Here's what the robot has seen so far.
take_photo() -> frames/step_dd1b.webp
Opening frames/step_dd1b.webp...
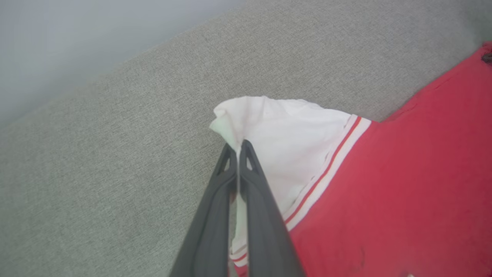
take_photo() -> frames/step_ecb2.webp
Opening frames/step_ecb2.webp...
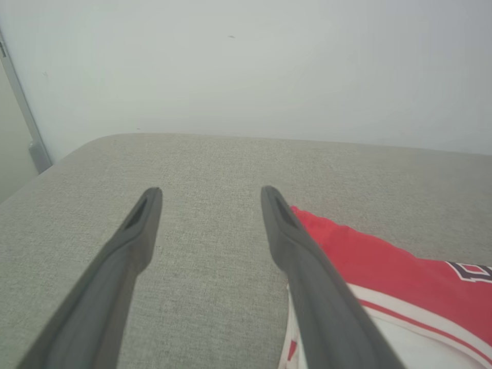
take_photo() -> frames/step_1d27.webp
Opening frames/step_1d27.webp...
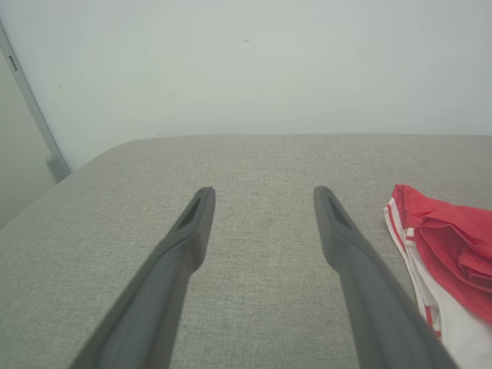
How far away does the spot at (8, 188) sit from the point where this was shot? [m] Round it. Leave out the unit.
0.70
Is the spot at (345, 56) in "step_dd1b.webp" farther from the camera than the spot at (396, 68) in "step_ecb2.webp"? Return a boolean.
False
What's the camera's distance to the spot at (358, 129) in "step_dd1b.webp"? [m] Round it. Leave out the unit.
0.19
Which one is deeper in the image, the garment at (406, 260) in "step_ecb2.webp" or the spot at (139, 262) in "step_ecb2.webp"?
garment at (406, 260) in "step_ecb2.webp"
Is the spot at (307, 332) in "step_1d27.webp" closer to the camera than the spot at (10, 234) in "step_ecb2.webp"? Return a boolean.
True
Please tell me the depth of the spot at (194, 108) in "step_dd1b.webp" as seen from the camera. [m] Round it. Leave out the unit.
0.20
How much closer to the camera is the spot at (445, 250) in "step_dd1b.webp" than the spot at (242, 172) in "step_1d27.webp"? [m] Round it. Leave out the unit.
0.21
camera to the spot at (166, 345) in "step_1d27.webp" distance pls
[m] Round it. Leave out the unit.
0.06
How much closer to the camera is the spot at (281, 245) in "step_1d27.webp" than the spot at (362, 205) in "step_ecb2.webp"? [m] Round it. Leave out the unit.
0.06
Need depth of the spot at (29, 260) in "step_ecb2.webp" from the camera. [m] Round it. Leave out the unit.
0.23
